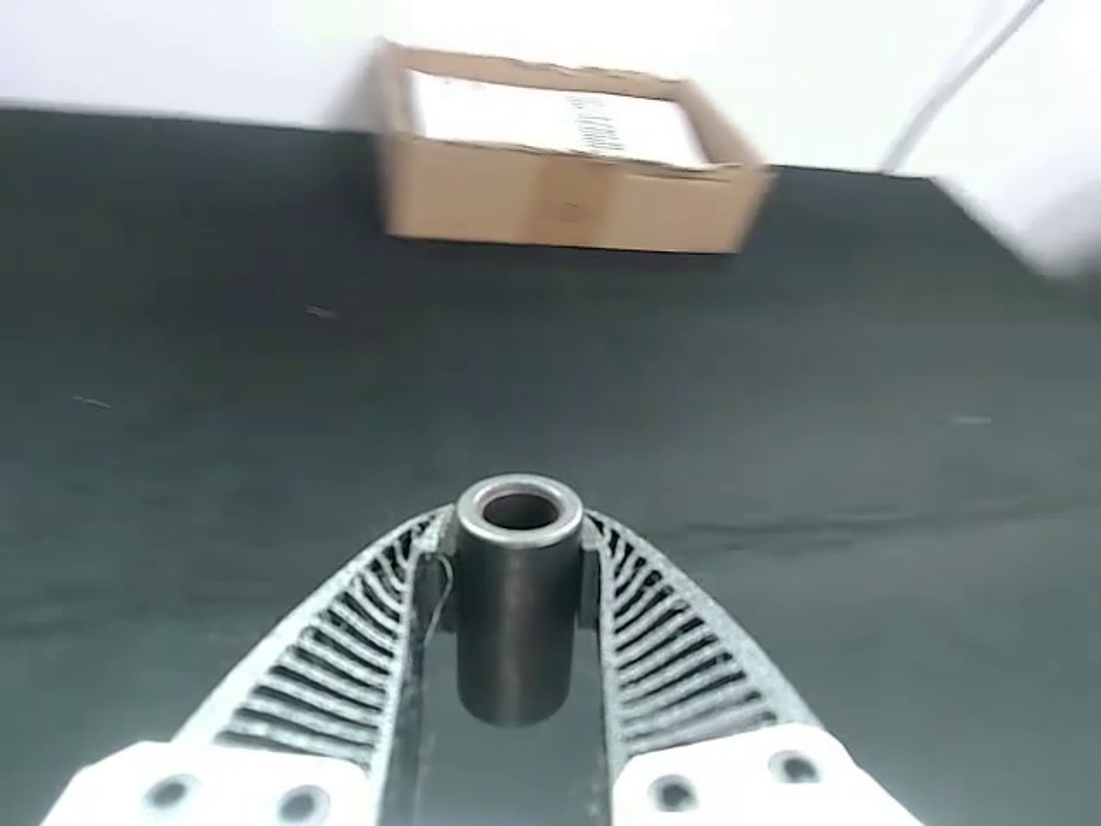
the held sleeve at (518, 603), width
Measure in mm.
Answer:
My estimate is 20 millimeters.
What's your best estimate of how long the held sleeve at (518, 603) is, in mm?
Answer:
It comes to about 43 millimeters.
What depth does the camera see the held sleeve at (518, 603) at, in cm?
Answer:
Somewhere near 11.9 centimeters.
